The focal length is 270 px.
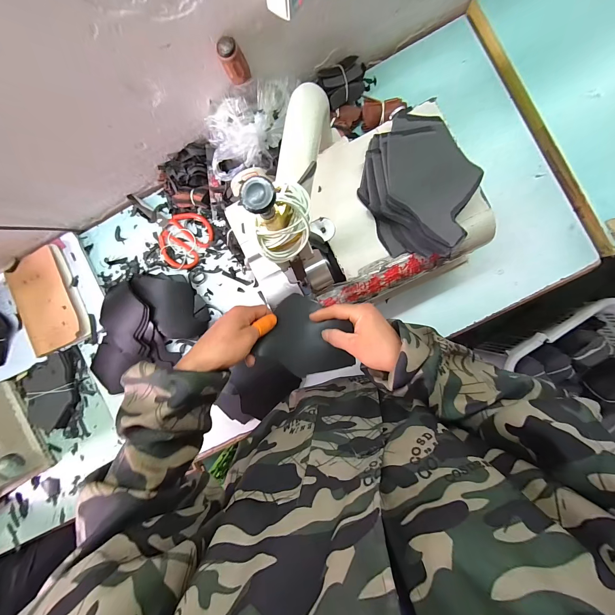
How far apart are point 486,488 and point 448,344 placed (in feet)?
0.483

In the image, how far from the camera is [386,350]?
313mm

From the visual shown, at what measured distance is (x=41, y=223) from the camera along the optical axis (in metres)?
0.516

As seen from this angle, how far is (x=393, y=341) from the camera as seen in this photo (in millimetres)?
320

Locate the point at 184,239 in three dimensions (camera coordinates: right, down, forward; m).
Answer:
(-0.252, -0.140, 0.552)

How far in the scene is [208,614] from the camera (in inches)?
7.53

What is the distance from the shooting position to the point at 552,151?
1.601 ft

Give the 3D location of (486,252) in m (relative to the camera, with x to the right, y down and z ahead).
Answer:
(0.337, -0.103, 0.506)

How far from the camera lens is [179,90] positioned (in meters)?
0.406

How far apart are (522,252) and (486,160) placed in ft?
0.615

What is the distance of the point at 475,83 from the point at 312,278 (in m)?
0.497

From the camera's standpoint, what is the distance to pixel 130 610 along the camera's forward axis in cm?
19.1

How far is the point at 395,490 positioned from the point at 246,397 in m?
0.350

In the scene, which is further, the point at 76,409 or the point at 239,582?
the point at 76,409

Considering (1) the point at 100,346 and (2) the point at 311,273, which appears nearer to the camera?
(2) the point at 311,273

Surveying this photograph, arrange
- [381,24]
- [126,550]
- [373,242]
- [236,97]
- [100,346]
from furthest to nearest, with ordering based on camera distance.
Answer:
[100,346]
[381,24]
[236,97]
[373,242]
[126,550]

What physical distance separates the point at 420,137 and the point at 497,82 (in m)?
0.319

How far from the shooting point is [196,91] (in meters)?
0.420

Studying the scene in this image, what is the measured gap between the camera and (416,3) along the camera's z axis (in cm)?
47.2

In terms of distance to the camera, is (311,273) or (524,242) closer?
(311,273)

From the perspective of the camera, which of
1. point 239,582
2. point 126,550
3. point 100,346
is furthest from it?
point 100,346

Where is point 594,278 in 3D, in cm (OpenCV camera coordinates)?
(111.3, -11.2, 104.2)

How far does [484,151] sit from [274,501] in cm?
65.7
